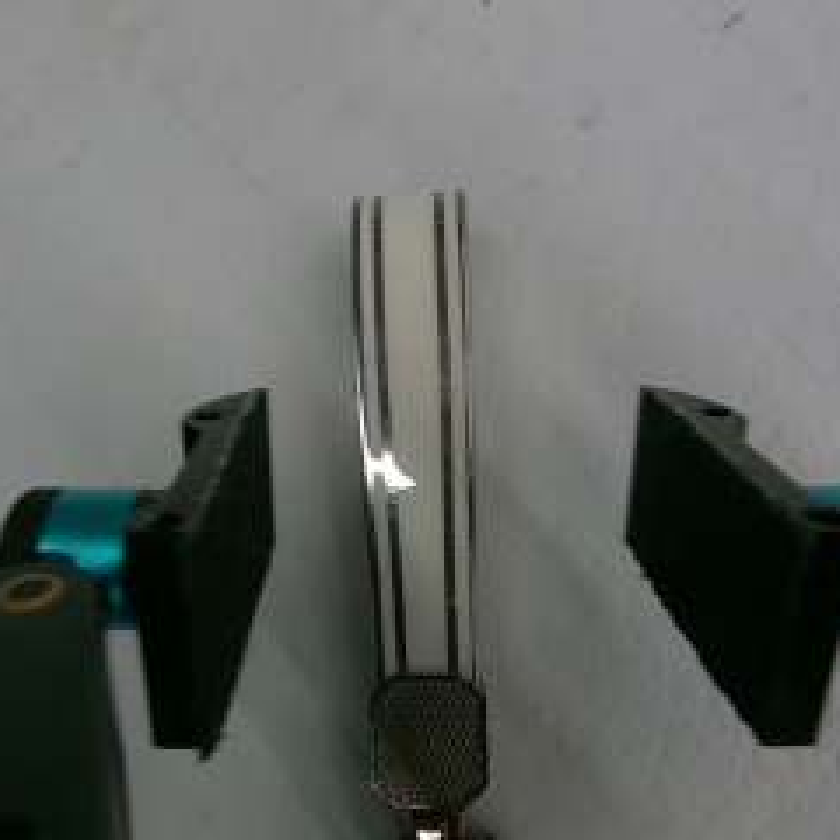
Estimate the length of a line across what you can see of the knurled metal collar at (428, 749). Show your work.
Physical span ≈ 1.6 cm
Edge pixels: (372, 749), (488, 749)
Apparent span = 488 − 372 = 116 px
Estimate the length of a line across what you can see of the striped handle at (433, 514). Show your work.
Physical span ≈ 1.5 cm
Edge pixels: (370, 518), (475, 513)
Apparent span = √((475 − 370)² + (518 − 513)²) = 105 px
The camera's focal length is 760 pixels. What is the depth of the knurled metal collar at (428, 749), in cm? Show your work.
Depth = focal length × physical span / apparent span = 760 × 1.6 / 116 = 10.5 cm
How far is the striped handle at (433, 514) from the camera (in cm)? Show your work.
Depth = focal length × physical span / apparent span = 760 × 1.5 / 105 = 10.9 cm
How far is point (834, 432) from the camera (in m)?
0.118
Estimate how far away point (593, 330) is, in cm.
12.5
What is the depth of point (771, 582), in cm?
7.0
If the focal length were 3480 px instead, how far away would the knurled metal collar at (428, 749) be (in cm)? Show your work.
Depth = focal length × physical span / apparent span = 3480 × 1.6 / 116 = 48.0 cm
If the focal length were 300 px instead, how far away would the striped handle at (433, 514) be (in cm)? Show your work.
Depth = focal length × physical span / apparent span = 300 × 1.5 / 105 = 4.3 cm
